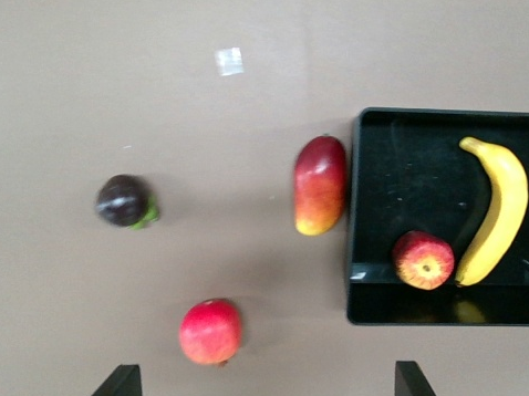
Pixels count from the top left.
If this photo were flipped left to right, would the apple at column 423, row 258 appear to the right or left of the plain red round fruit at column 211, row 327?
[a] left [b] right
[a] left
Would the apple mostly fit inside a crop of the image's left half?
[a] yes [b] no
[b] no
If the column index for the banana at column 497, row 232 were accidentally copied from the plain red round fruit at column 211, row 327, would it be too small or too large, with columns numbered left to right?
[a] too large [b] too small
[b] too small
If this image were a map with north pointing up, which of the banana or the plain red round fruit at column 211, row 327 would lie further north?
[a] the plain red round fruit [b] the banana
[b] the banana
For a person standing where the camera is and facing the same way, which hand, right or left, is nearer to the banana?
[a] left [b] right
[b] right
